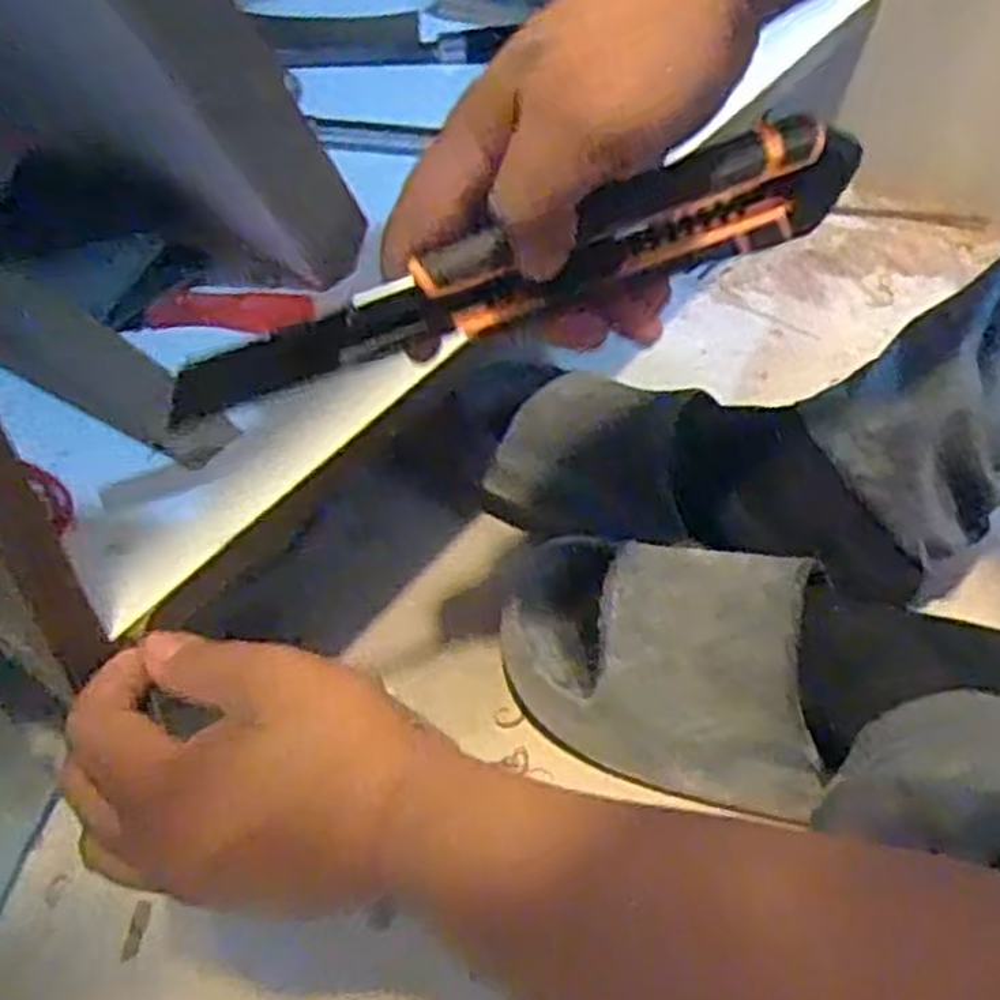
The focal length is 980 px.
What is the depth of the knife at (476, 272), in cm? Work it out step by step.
Edges: (167, 416), (862, 147)
Physical size across the line of sight ≈ 25.3 cm
Apparent size = √((862 - 167)² + (416 - 147)²) = 745 px
Depth = focal length × physical size / apparent size = 980 × 25.3 / 745 = 33.3 cm
